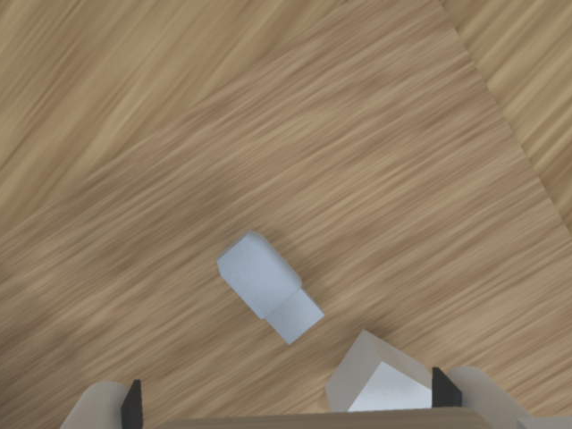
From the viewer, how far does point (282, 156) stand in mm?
223

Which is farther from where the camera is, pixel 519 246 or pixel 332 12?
pixel 519 246

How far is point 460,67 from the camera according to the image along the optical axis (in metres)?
0.22

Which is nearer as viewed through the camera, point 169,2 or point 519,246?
point 169,2

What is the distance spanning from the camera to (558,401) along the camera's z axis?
24.9 cm

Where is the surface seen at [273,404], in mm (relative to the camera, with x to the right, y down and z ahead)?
(-7, 96, 240)

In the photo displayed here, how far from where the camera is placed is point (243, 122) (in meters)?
0.22

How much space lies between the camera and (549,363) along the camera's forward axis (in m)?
0.24

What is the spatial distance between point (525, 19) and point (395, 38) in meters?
0.06

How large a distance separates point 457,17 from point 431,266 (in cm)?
11.6

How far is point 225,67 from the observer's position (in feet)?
0.72

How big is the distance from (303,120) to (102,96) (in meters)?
0.09

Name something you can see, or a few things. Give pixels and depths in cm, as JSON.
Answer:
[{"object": "block", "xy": [378, 379], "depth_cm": 20.3}, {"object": "plug", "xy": [268, 285], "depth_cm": 21.3}]

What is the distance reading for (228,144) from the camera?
0.723 ft

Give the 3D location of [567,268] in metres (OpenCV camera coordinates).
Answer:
(0.136, 0.026, 0.239)

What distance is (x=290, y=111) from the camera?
0.22 meters

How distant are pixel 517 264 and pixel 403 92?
100 mm
